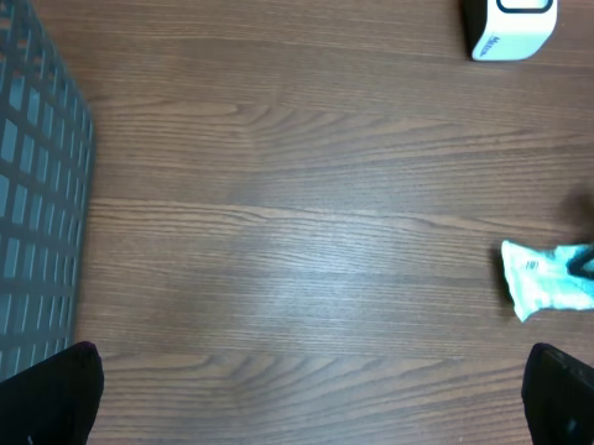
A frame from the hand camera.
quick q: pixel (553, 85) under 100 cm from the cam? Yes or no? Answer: yes
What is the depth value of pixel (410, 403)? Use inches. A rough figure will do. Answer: 17
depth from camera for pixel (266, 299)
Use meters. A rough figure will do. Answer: 0.43
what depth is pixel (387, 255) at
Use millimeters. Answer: 454
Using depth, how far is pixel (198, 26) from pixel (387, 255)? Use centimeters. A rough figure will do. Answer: 36
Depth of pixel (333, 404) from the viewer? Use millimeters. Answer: 417
